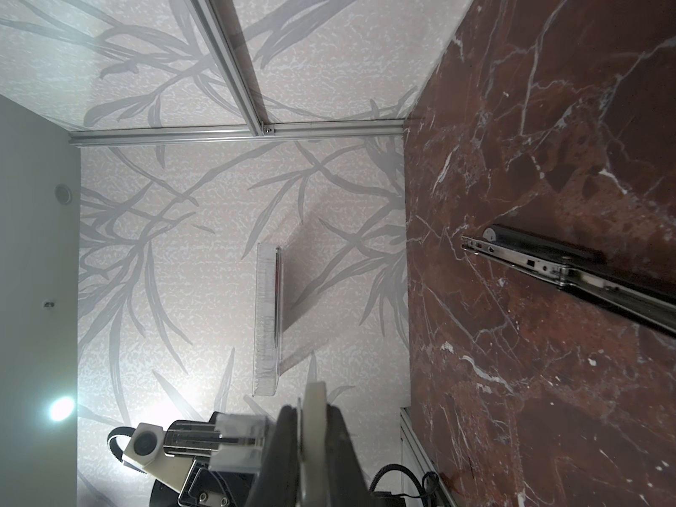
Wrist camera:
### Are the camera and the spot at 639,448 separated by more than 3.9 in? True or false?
true

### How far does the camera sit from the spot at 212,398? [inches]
About 30.7 in.

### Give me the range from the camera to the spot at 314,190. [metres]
0.816 m or so.

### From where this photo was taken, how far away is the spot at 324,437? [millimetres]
Close to 79 mm.

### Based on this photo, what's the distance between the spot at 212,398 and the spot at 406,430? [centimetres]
Close to 53.3 cm.

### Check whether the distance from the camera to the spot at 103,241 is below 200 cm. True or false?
true

